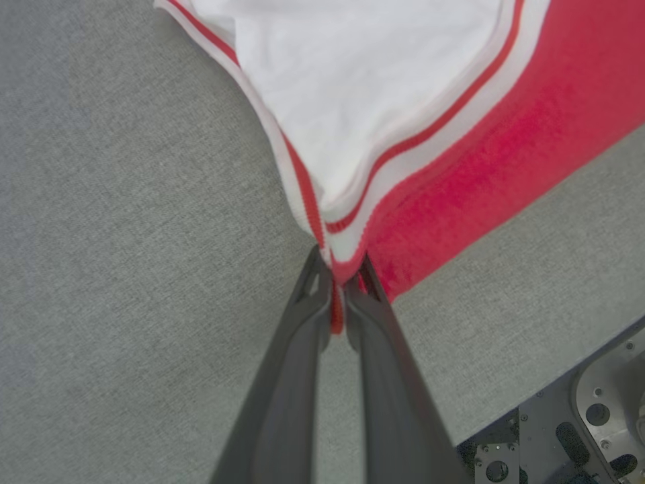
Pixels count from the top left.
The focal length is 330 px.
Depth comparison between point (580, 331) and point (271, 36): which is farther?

Point (580, 331).

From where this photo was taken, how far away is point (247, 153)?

15.2 centimeters.

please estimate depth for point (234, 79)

14.9 centimeters.

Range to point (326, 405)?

17.0 centimeters.

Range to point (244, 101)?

15.0 centimeters.

